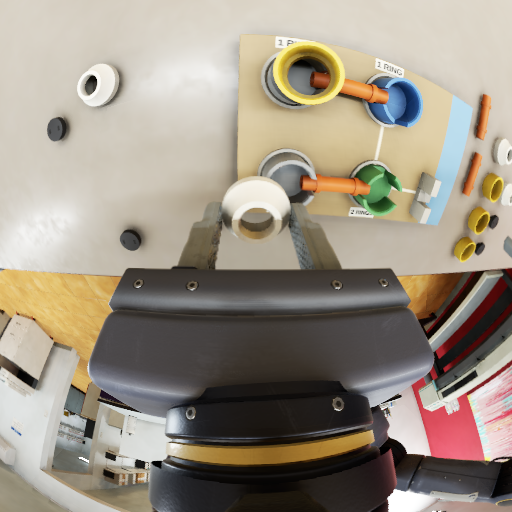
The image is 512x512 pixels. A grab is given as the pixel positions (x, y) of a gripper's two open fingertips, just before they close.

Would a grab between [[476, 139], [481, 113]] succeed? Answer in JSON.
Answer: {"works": false, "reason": "finger_hits_object"}

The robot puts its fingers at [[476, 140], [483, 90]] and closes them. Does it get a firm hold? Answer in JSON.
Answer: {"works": true}

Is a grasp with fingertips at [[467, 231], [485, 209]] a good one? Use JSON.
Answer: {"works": true}

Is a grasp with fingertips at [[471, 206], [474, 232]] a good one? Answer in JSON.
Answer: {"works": true}

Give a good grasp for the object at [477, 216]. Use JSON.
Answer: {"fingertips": [[466, 232], [483, 202]]}

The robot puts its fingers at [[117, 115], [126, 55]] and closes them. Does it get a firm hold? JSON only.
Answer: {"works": false, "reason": "slips"}

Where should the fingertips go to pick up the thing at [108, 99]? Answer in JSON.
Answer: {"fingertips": [[99, 114], [110, 55]]}

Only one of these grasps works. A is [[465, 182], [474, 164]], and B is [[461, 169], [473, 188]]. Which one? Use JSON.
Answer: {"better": "B", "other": "too_narrow"}

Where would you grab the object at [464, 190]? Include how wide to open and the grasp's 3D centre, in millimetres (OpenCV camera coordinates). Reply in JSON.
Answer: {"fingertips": [[461, 196], [475, 148]], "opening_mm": 87, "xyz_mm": [340, -132, 213]}

